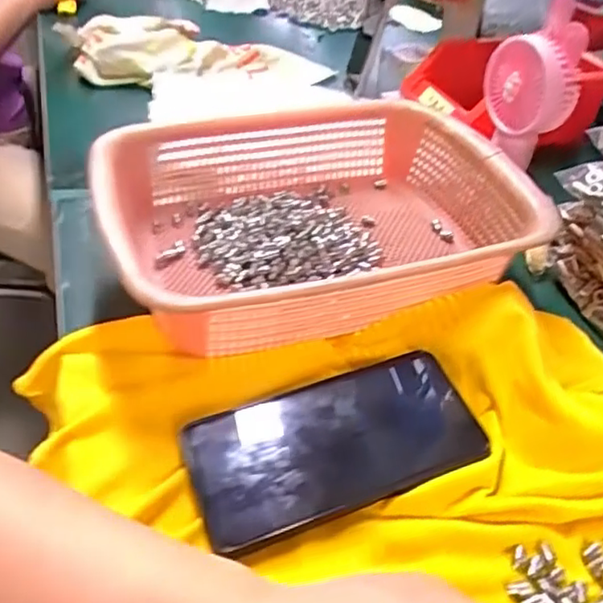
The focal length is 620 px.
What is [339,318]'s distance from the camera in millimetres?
392

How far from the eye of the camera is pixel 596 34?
0.753 m

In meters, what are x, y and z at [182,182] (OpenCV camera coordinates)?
(-0.097, -0.097, 0.505)

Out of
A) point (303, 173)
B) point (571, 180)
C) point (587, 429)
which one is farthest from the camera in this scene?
point (303, 173)

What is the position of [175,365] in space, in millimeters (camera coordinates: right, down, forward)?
(-77, 39, 382)

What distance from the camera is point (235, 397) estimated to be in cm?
36.2

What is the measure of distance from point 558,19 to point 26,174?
0.814m

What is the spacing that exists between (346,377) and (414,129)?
25.2 centimetres

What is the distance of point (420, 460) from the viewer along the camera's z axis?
0.340 metres

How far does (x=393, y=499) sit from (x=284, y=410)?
3.01 inches

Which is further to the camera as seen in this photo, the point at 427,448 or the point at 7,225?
the point at 7,225

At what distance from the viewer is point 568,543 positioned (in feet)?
1.066

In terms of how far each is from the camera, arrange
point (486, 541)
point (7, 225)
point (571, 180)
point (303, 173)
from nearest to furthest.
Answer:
1. point (486, 541)
2. point (571, 180)
3. point (303, 173)
4. point (7, 225)

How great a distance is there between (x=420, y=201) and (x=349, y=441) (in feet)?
0.857

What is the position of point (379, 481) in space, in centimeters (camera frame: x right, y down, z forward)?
(4.2, 9.7, 33.2)

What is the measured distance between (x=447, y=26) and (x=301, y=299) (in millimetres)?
475

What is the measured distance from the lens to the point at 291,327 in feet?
1.251

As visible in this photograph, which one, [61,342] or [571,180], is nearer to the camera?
[61,342]

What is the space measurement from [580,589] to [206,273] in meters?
0.297

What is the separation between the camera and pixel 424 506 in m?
0.330

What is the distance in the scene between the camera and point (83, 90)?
0.740 metres

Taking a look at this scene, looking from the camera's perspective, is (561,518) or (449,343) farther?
(449,343)

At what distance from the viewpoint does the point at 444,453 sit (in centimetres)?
34.3
